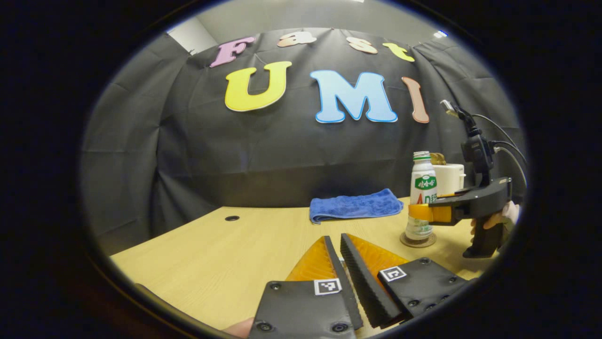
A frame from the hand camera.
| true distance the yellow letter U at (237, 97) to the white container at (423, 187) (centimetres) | 79.6 |
